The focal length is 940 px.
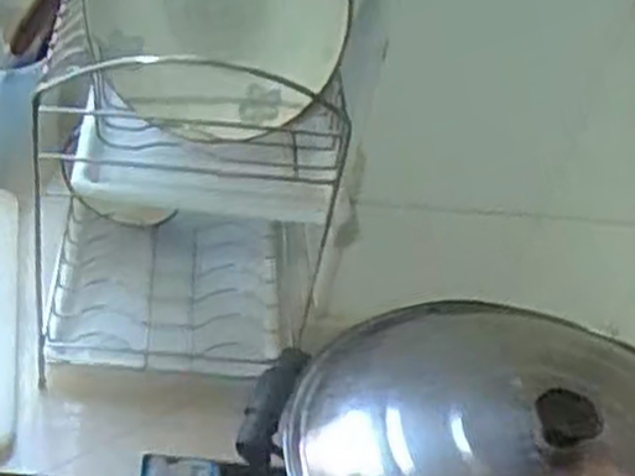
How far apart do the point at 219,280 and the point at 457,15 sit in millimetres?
365

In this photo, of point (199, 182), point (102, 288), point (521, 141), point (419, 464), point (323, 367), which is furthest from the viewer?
point (102, 288)

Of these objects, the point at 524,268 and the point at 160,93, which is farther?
the point at 524,268

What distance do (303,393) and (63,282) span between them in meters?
0.396

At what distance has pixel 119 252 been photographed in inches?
40.58

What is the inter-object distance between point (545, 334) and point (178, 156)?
308mm

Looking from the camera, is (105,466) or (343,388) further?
(105,466)

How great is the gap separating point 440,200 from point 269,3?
0.857 ft

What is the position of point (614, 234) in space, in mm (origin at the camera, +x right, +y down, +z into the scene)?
(268, -2, 906)

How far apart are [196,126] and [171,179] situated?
4.7 centimetres

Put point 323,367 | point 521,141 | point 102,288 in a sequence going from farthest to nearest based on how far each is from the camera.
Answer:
1. point 102,288
2. point 521,141
3. point 323,367

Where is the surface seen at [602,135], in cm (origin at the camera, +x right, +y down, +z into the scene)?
(24.5, -8.8, 86.8)

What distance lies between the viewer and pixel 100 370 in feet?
2.829

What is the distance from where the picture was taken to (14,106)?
3.275 ft

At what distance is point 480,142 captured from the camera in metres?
0.857

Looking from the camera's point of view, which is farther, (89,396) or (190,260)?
(190,260)

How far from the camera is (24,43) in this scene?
102.2cm

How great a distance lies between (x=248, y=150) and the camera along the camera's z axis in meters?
0.755

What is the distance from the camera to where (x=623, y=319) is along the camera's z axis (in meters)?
0.923

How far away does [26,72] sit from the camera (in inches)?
37.40

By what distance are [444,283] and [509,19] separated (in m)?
0.264

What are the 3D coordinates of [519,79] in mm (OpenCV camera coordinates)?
(165, -131, 825)

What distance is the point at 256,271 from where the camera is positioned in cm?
99.3
